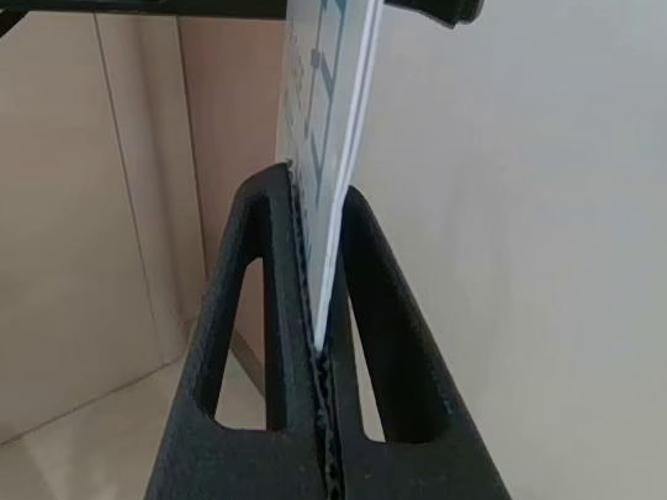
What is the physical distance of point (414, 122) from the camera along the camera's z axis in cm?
47.0

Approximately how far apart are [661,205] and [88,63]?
59.1 cm

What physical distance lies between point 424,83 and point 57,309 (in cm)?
63.7

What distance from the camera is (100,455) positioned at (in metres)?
0.990

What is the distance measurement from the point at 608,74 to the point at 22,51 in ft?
1.848

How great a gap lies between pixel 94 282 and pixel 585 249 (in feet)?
2.245

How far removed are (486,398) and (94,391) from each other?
0.683 m

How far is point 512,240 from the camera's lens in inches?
17.18

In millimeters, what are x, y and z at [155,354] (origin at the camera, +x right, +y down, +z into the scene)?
(-246, 144, 1080)

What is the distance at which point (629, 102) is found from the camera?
0.337 metres

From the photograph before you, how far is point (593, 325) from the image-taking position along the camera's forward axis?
0.409 meters

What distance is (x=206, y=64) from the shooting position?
2.693ft

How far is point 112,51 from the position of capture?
2.542 ft

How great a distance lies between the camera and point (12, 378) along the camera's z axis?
3.117 feet

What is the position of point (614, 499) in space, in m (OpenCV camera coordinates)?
(0.150, 0.135, 0.454)

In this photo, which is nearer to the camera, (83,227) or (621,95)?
(621,95)

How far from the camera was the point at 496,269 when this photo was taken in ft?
1.506

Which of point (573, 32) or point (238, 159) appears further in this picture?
point (238, 159)

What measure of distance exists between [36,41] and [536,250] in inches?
20.53

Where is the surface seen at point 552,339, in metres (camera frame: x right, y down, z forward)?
(0.115, 0.047, 0.441)
